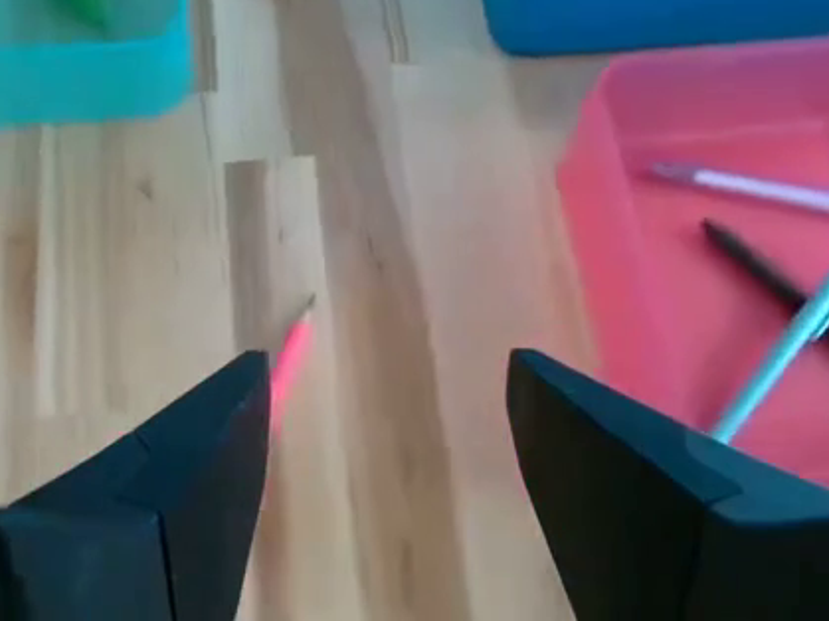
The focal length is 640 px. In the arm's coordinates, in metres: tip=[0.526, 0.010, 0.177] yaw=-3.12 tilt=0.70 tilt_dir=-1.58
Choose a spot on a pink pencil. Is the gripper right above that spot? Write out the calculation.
Pink pencil: pixel (287, 354)
Spot straight below the gripper: (350, 448)
Offset right in the image ≈ -0.027 m
Offset up in the image ≈ 0.040 m
Image right, in the arm's axes = (cos(yaw), sin(yaw)) = (cos(-3.12), sin(-3.12)) = (-1.000, -0.022)
Image up, in the arm's axes = (-sin(yaw), cos(yaw)) = (0.022, -1.000)
Move = offset right × image right + offset up × image up = -0.027 × (-1.000, -0.022) + 0.040 × (0.022, -1.000) = (0.028, -0.039) m
Goal = tip + move = (0.526, 0.010) + (0.028, -0.039) = (0.554, -0.029) m
Distance to move = √(0.028² + (-0.039)²) = 0.048 m
Lined up (within 0.02 m)? 0.048 ≥ 0.02, so no
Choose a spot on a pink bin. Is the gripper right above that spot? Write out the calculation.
Pink bin: pixel (770, 275)
Spot straight below the gripper: (350, 448)
Offset right in the image ≈ 0.199 m
Offset up in the image ≈ 0.078 m
Image right, in the arm's axes = (cos(yaw), sin(yaw)) = (cos(-3.12), sin(-3.12)) = (-1.000, -0.022)
Image up, in the arm's axes = (-sin(yaw), cos(yaw)) = (0.022, -1.000)
Move = offset right × image right + offset up × image up = 0.199 × (-1.000, -0.022) + 0.078 × (0.022, -1.000) = (-0.197, -0.082) m
Goal = tip + move = (0.526, 0.010) + (-0.197, -0.082) = (0.329, -0.072) m
Distance to move = √((-0.197)² + (-0.082)²) = 0.213 m
Lined up (within 0.02 m)? 0.213 ≥ 0.02, so no
